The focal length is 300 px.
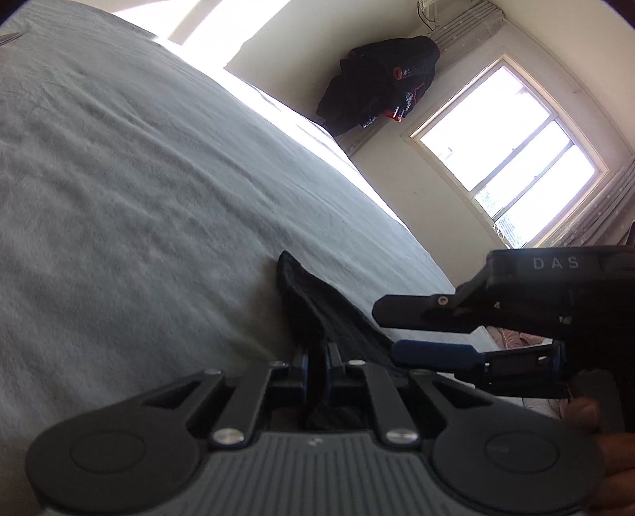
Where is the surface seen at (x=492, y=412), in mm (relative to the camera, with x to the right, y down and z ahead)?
(47, 35, 63)

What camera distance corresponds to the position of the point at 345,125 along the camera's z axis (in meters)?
1.946

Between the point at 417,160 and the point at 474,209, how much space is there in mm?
599

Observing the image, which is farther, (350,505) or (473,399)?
(473,399)

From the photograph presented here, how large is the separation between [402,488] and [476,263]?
2395 millimetres

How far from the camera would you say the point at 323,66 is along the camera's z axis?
1.689 m

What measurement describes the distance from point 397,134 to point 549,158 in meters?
1.381

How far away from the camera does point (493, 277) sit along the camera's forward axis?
10.5 centimetres

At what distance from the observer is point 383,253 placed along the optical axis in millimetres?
512

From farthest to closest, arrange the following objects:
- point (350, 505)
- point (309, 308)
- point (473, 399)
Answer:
point (309, 308) → point (473, 399) → point (350, 505)

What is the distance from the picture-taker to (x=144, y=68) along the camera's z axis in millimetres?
283

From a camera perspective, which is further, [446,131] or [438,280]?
[446,131]

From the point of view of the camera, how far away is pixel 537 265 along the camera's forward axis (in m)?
0.099

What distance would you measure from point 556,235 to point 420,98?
153.5cm

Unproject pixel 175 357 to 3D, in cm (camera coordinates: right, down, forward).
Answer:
(-5.6, 3.1, 10.7)

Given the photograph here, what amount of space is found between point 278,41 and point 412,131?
1290 mm

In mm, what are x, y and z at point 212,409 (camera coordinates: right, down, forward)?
(-30, 37, 76)

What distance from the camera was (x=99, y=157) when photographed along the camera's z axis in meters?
0.136

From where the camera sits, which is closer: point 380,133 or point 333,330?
point 333,330

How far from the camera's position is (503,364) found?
0.149m

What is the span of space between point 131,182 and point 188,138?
0.123 m

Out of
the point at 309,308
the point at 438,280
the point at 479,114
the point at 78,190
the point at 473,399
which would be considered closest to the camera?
the point at 473,399

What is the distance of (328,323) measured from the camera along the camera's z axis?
197 millimetres
